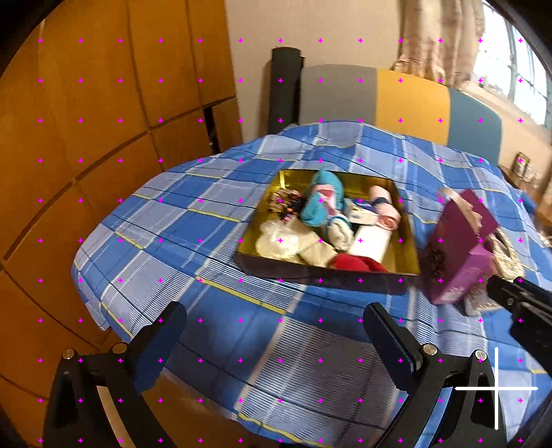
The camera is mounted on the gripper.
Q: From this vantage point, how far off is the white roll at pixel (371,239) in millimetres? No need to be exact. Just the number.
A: 343
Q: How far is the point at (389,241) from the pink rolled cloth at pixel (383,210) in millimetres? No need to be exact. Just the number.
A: 61
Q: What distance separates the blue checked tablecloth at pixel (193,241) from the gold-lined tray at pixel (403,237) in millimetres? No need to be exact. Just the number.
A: 408
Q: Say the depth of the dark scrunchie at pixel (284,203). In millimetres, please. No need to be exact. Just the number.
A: 444
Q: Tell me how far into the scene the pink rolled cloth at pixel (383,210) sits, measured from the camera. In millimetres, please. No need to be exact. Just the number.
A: 353
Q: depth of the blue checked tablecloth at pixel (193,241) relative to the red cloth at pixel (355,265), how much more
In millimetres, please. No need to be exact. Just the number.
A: 125
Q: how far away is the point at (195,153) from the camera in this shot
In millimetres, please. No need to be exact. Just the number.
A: 1015
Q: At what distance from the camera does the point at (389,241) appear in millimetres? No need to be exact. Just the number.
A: 361
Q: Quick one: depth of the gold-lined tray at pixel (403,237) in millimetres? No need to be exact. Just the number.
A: 331
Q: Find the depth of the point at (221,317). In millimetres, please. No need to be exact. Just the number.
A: 287
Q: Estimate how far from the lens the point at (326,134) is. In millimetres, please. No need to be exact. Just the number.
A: 740
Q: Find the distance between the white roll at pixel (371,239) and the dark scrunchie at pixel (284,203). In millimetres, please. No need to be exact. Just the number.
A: 194
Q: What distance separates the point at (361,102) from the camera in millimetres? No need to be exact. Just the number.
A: 780
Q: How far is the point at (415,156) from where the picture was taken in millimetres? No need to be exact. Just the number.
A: 584
